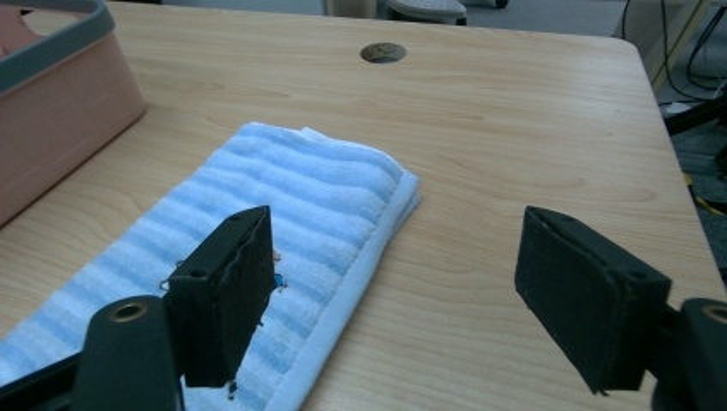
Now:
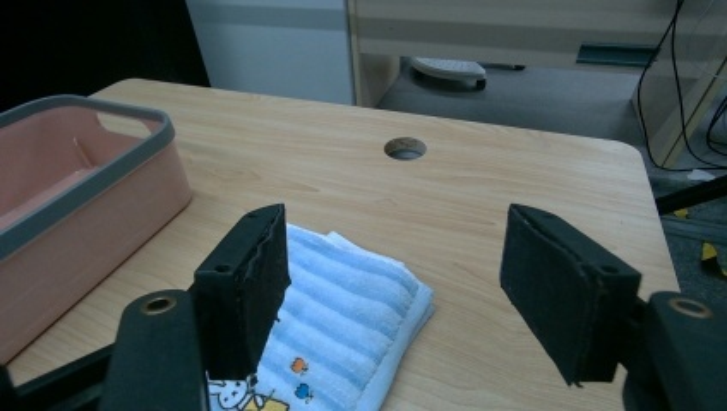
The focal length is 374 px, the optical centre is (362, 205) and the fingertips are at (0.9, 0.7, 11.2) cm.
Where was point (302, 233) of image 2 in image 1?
[270, 129]
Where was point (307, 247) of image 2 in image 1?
[277, 142]
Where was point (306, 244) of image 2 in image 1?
[275, 139]
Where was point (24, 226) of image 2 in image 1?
out of view
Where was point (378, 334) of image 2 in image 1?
[358, 219]
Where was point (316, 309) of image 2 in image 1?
[288, 201]
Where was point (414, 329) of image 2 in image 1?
[398, 217]
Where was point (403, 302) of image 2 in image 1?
[386, 187]
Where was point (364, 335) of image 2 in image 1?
[343, 222]
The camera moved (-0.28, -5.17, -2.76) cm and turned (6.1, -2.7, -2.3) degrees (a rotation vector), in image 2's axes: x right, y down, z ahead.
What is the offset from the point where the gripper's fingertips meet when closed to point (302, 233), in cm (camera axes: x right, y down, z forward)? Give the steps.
Match in image 1: (270, 129)
Lens distortion: small
Without the rotation = (270, 129) rotated by (-6.1, 2.7, 2.3) degrees = (292, 167)
Parallax in y = 167 - 233 = -66 px
Pixels from centre = 167 - 205 = -38 px
Depth = (focal length * move down - pixels from centre * move ahead) / parallax = (374 * (-5.17) - (-38) * (-2.76)) / (-66) = (-1933.58 - 104.88) / (-66) = -2038.46 / (-66) = 30.9 cm
Right of the camera = (x - centre x) * depth / focal length = (302 - 362) * 30.9 / 374 = -5.0 cm
Down from the camera = (y - centre y) * depth / focal length = (233 - 205) * 30.9 / 374 = 2.3 cm
From the fingertips = (right, down, depth) - fingertips = (-5.0, 2.3, 30.9) - (0.9, 0.7, 11.2) = (-5.9, 1.6, 19.7) cm
Between the fingers? no
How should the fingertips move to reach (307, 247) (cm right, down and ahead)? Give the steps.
Match in image 1: (277, 142)
Lens distortion: small
Without the rotation = (277, 142) rotated by (-6.1, 2.7, 2.3) degrees = (298, 180)
Parallax in y = 180 - 247 = -67 px
Pixels from centre = 180 - 205 = -25 px
Depth = (focal length * move down - pixels from centre * move ahead) / parallax = (374 * (-5.17) - (-25) * (-2.76)) / (-67) = (-1933.58 - 69) / (-67) = -2002.58 / (-67) = 29.9 cm
Right of the camera = (x - centre x) * depth / focal length = (307 - 362) * 29.9 / 374 = -4.4 cm
Down from the camera = (y - centre y) * depth / focal length = (247 - 205) * 29.9 / 374 = 3.4 cm
From the fingertips = (right, down, depth) - fingertips = (-4.4, 3.4, 29.9) - (0.9, 0.7, 11.2) = (-5.3, 2.7, 18.7) cm
Between the fingers? no
